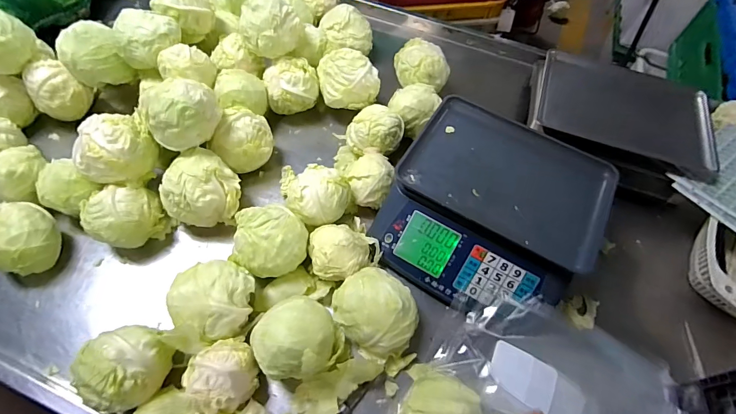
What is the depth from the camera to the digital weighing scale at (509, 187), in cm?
66.6
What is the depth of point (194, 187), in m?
0.61
